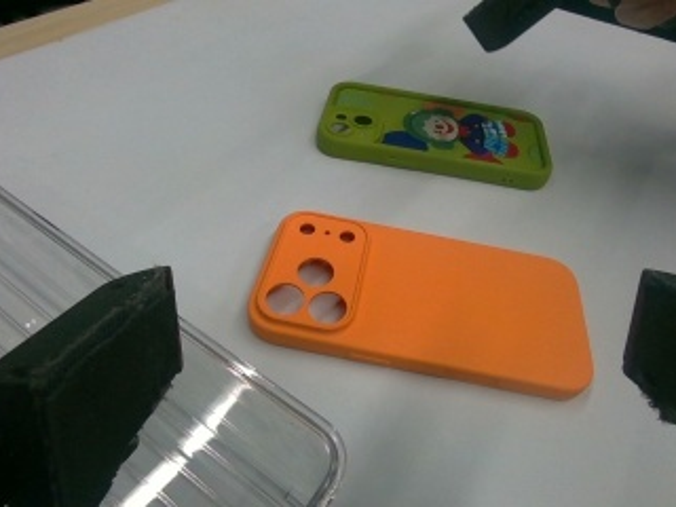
- Could you work out the distance between point [421, 282] and the green case at [436, 136], in cm?
- 12.5 centimetres.
- Tell me the distance from the viewpoint to the green case at [436, 136]. I need it in cm.
- 29.9 centimetres.
- Camera distance of the orange case at [421, 307], in cm?
- 20.8 centimetres.
- What's the camera's distance to point [243, 41], in cm?
- 38.7 centimetres.
- camera distance: point [146, 305] less than point [427, 121]?
- Yes.
